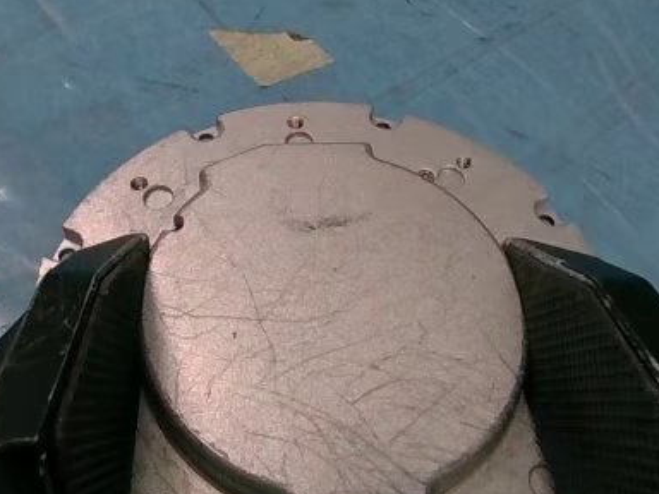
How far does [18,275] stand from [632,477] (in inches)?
4.67

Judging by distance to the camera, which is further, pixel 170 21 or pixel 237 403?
pixel 170 21

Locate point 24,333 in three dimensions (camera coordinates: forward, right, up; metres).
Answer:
(0.072, -0.034, -0.010)

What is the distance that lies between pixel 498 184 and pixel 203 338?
0.193ft

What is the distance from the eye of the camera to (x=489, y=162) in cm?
12.3

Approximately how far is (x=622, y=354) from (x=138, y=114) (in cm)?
12.9

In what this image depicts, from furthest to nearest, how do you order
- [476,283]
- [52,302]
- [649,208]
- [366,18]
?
[366,18] → [649,208] → [476,283] → [52,302]

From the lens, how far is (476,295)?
3.86 inches

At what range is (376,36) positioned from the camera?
0.195 metres

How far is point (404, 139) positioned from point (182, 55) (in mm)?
86

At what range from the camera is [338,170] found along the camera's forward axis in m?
0.108

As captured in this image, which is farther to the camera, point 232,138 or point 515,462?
point 232,138

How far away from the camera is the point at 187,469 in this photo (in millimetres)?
86

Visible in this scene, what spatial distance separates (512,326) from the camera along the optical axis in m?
0.096

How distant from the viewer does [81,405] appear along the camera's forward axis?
0.226 feet

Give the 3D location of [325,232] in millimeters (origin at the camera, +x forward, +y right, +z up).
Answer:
(101, -1, 2)

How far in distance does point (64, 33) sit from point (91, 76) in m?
0.020

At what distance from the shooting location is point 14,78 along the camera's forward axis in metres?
0.169

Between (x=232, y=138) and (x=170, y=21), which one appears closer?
(x=232, y=138)

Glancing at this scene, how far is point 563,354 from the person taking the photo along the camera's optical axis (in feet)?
0.292

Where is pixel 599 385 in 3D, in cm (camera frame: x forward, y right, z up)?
(8.1, 3.0, -1.5)

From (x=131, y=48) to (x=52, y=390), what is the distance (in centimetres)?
13.7

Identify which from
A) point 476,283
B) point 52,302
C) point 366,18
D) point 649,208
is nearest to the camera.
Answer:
point 52,302
